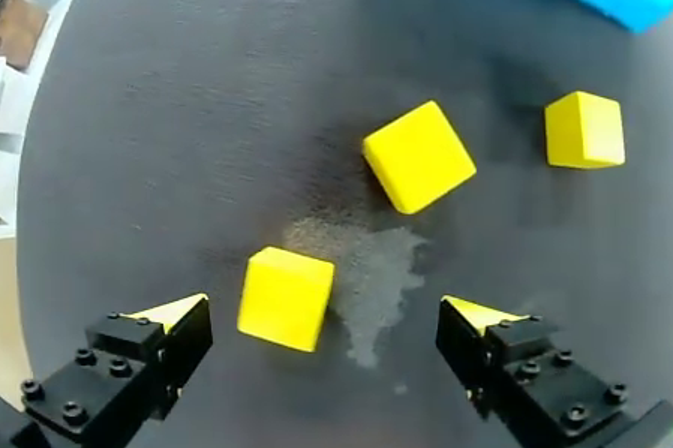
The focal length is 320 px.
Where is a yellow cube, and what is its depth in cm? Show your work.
Pixel: (284, 295)
Edge pixels: (243, 287), (326, 309)
Span in the image = √((326 − 243)² + (309 − 287)²) = 86 px
Real span ≈ 3.1 cm
Depth = focal length × real span ÷ span in the image = 320 × 3.1 ÷ 86 = 11.5 cm
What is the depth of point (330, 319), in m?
0.135
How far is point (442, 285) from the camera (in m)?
0.131
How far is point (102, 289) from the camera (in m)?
0.146
